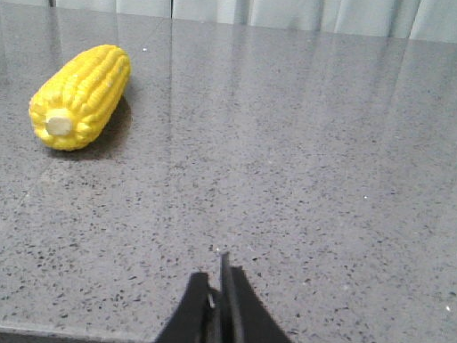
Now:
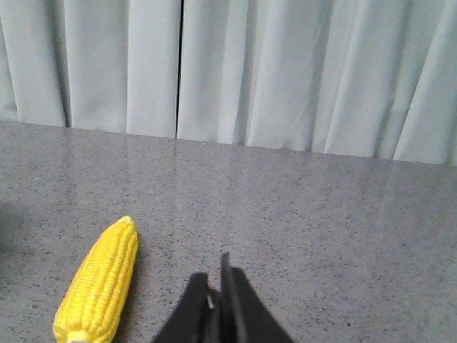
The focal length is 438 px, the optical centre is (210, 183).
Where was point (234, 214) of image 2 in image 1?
[238, 67]
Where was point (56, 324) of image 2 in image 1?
[32, 103]
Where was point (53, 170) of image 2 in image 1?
[34, 32]
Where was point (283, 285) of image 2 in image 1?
[297, 114]
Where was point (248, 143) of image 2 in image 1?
[250, 23]
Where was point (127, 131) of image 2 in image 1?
[117, 11]
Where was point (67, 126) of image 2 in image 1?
[51, 6]
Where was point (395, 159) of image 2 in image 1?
[410, 38]
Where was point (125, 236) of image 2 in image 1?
[114, 52]
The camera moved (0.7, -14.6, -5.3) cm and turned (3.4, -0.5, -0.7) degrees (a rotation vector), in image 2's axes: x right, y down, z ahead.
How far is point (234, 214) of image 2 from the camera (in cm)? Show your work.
Match in image 1: (238, 67)
Lens distortion: small
Corrected for the turn = (238, 67) rotated by (-3.4, 0.5, 0.7) degrees = (243, 95)
Parallax in y = 95 - 214 = -119 px
Pixels from centre = 95 - 183 = -88 px
Depth = (focal length * move down - pixels from centre * move ahead) / parallax = (438 * (-14.6) - (-88) * (-5.3)) / (-119) = (-6394.8 - 466.4) / (-119) = -6861.2 / (-119) = 57.7 cm
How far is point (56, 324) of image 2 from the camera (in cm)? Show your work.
Match in image 1: (32, 103)
Lens distortion: small
Corrected for the turn = (32, 103) rotated by (-3.4, 0.5, 0.7) degrees = (39, 128)
Parallax in y = 128 - 324 = -196 px
Pixels from centre = 128 - 183 = -55 px
Depth = (focal length * move down - pixels from centre * move ahead) / parallax = (438 * (-14.6) - (-55) * (-5.3)) / (-196) = (-6394.8 - 291.5) / (-196) = -6686.3 / (-196) = 34.1 cm
